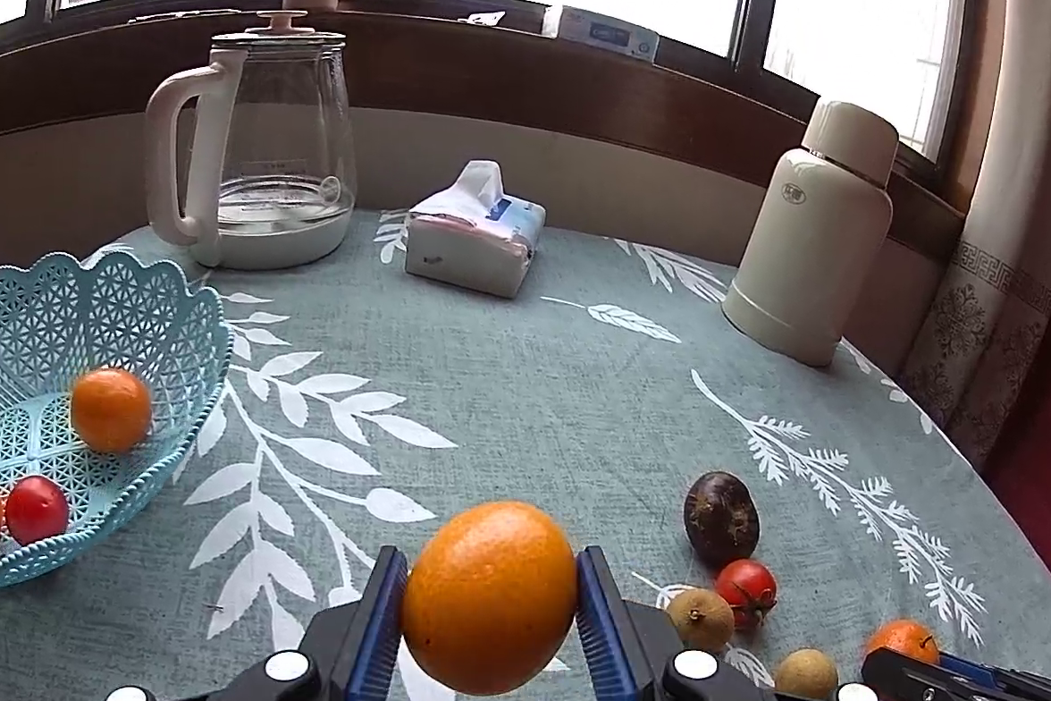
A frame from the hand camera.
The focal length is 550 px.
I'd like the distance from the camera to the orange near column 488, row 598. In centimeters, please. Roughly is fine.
I'd estimate 10 cm.
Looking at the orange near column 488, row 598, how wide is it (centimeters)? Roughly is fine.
That'd be about 4 cm.
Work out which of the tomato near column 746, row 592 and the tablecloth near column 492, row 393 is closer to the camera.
Should be the tomato.
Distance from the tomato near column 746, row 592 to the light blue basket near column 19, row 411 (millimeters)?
Just about 357 mm.
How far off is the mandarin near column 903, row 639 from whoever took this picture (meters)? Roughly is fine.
Approximately 0.17 m.
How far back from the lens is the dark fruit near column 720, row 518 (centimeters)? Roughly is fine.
Approximately 23 cm.
